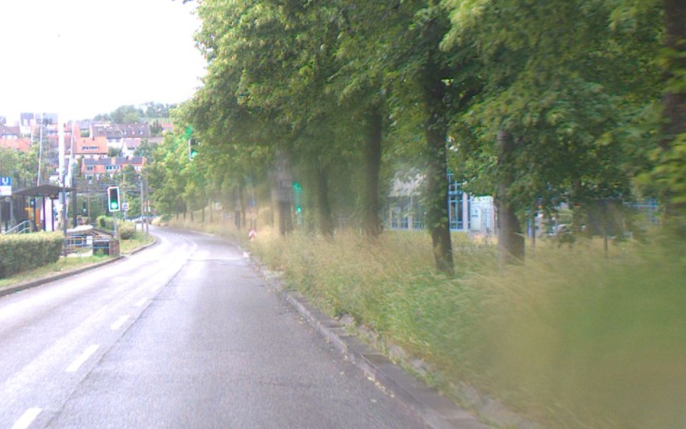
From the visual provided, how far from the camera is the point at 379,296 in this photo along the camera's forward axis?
667 inches

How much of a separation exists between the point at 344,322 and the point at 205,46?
668cm

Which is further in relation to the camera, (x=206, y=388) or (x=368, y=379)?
(x=368, y=379)

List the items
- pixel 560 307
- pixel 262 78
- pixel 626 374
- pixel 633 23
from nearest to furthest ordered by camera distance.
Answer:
pixel 626 374
pixel 560 307
pixel 633 23
pixel 262 78

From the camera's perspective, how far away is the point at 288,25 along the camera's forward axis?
2028cm

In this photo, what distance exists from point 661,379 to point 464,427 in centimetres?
275

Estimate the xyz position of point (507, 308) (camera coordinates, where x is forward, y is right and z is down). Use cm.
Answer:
(977, 123, 68)

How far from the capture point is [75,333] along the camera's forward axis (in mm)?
19320

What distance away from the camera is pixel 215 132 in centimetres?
3812

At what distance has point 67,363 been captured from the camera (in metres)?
14.7

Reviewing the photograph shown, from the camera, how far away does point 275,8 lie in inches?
794

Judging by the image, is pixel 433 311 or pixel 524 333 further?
pixel 433 311

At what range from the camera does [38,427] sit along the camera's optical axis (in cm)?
982

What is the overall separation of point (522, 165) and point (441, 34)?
240cm

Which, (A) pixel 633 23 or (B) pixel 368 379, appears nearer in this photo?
(B) pixel 368 379

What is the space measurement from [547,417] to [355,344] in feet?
25.4

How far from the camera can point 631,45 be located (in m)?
17.0

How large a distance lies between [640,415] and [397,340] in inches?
336

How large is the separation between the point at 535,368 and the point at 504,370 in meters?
0.90

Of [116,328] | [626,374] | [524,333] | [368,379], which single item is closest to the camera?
[626,374]

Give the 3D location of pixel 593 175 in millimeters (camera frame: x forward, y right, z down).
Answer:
(17381, 3316, -499)

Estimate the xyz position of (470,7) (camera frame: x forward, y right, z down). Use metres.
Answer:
(14.87, 1.46, -2.27)

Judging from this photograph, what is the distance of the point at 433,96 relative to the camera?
18.5 metres
